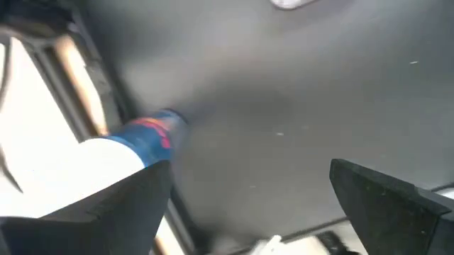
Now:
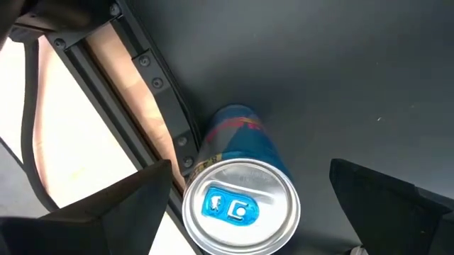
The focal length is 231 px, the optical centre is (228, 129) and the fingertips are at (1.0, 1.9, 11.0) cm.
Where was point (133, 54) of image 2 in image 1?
[85, 62]
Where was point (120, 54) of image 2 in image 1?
[76, 59]
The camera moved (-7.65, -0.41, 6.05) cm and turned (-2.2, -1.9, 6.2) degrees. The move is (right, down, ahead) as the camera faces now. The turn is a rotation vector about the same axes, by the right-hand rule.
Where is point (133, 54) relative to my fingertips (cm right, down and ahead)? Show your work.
In image 1: (85, 62)
Lens distortion: small
Without the rotation = (85, 62) rotated by (2.2, 1.9, -6.2) degrees = (87, 69)
Parallax in x = 87 - 133 = -46 px
Pixels from centre = 87 - 228 = -141 px
Depth = (focal length * move right - pixels from centre * move ahead) / parallax = (231 * (-7.65) - (-141) * 6.05) / (-46) = (-1767.15 - (-853.05)) / (-46) = -914.1 / (-46) = 19.9 cm
Right of the camera = (x - centre x) * depth / focal length = (133 - 228) * 19.9 / 231 = -8.2 cm
Down from the camera = (y - centre y) * depth / focal length = (54 - 129) * 19.9 / 231 = -6.5 cm
From the fingertips = (right, down, depth) - fingertips = (-8.2, -6.5, 19.9) - (1.0, 1.9, 11.0) = (-9.2, -8.4, 8.9) cm
Between the fingers? no
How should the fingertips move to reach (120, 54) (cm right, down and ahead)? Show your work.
In image 1: (76, 59)
Lens distortion: small
Without the rotation = (76, 59) rotated by (2.2, 1.9, -6.2) degrees = (78, 67)
Parallax in x = 78 - 120 = -42 px
Pixels from centre = 78 - 228 = -150 px
Depth = (focal length * move right - pixels from centre * move ahead) / parallax = (231 * (-7.65) - (-150) * 6.05) / (-42) = (-1767.15 - (-907.5)) / (-42) = -859.65 / (-42) = 20.5 cm
Right of the camera ~ -9.8 cm
Down from the camera ~ -6.8 cm
From the fingertips = (right, down, depth) - fingertips = (-9.8, -6.8, 20.5) - (1.0, 1.9, 11.0) = (-10.8, -8.7, 9.5) cm
Between the fingers? no
